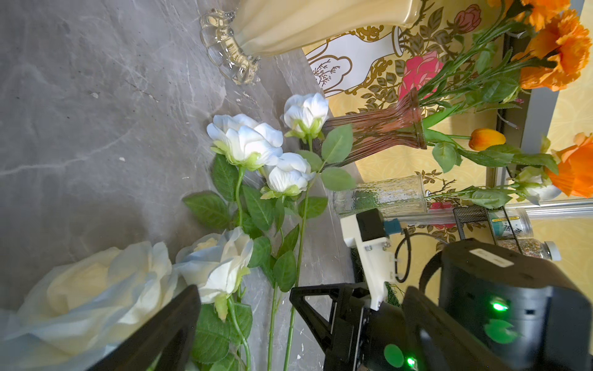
<question>If I slice the image with a vertical cut through the gripper, which piece, right or left, would contain the pale blue-white rose at 248,141?</question>
<answer>Left</answer>
<question>Seen from the camera, would moving leftward make the gripper's sideways miss of the pale blue-white rose at 248,141 worse?</question>
<answer>No</answer>
